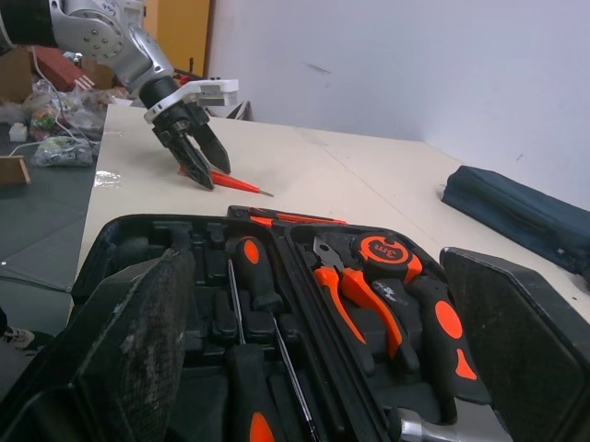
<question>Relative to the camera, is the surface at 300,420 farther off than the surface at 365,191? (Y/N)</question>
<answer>N</answer>
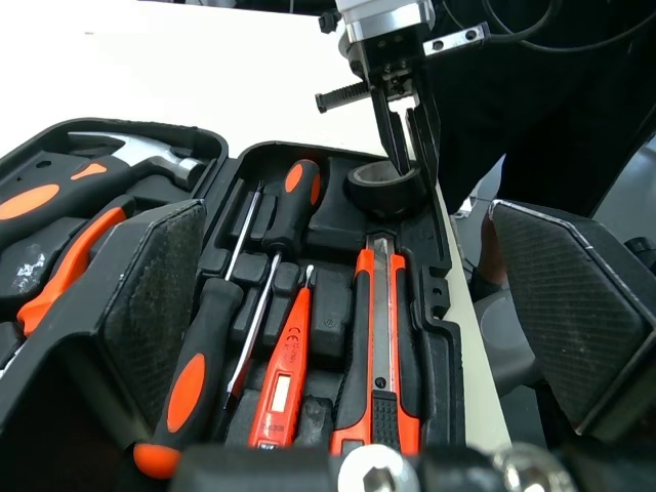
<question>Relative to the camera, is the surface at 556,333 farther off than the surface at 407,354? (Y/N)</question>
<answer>N</answer>
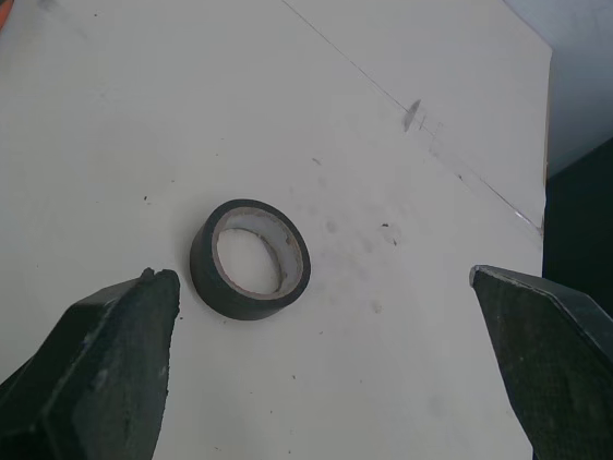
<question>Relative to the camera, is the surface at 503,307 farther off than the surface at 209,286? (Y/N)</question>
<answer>N</answer>
